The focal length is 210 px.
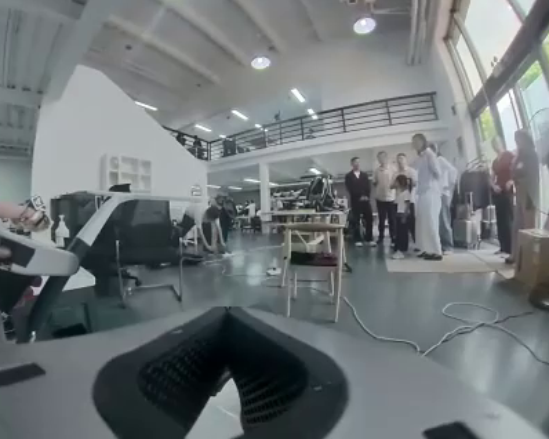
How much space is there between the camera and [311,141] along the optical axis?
5751mm

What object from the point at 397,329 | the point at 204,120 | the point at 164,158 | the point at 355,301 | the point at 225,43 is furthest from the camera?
the point at 204,120

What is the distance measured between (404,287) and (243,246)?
326.2 centimetres

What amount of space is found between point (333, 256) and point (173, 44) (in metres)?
7.470

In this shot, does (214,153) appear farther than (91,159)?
Yes

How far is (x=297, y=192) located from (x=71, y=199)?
5628mm

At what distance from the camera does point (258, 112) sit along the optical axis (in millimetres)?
7323

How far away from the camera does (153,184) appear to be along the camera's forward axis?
391.9cm

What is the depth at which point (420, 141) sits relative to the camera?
2747 millimetres

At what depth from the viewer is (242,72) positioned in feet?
21.524

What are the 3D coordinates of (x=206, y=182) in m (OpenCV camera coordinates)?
(-1.965, -1.062, 5.750)

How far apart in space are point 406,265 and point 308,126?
4.988 meters

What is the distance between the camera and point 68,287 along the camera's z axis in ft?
2.081

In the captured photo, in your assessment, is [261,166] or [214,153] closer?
[261,166]

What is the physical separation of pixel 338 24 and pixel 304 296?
6.825 metres

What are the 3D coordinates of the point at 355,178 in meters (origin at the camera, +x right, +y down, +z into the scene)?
(1.563, -0.759, 3.950)

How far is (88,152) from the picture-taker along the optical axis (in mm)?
2501

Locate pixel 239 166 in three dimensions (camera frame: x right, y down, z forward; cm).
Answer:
(-117.9, -182.8, 692.9)

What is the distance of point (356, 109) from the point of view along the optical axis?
5.396 meters

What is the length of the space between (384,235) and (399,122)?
3093mm

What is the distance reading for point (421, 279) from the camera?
2.056m

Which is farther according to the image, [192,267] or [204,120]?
[204,120]

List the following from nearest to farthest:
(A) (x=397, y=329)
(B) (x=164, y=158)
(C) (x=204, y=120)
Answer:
(A) (x=397, y=329) → (B) (x=164, y=158) → (C) (x=204, y=120)
